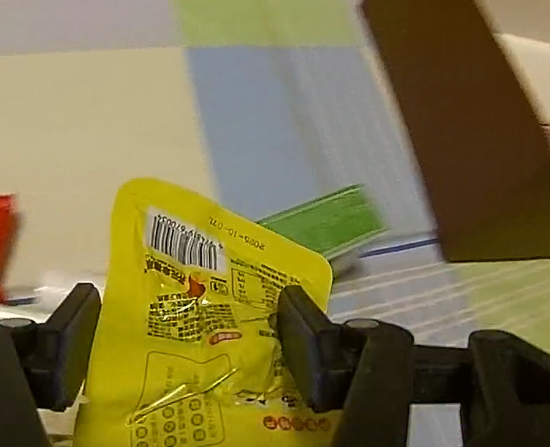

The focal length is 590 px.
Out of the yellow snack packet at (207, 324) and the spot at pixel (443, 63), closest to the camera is the yellow snack packet at (207, 324).
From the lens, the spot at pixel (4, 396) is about 3.0 in away.
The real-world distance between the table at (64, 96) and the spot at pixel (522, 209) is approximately 11.4 in.
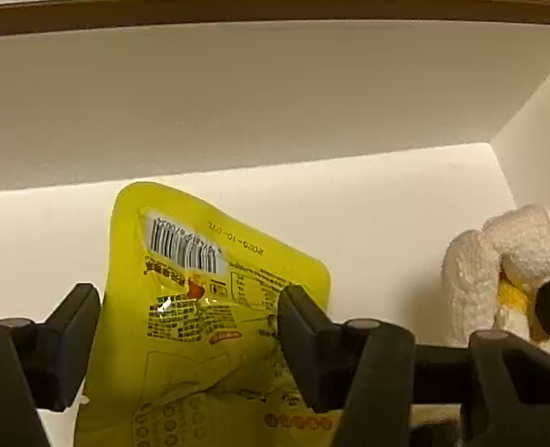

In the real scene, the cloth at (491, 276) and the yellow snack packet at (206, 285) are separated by 3.3 in, point to point.
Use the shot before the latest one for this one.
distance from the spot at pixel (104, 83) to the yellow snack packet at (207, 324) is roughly 9.9 in
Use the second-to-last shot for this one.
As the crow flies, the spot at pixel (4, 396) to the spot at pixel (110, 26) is 14.4 in.
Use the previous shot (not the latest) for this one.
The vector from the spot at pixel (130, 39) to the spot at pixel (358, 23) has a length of 7.9 in.
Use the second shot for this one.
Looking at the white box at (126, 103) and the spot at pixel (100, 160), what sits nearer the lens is the white box at (126, 103).
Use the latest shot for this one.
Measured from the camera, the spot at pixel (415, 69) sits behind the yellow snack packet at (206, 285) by 3.1 in.
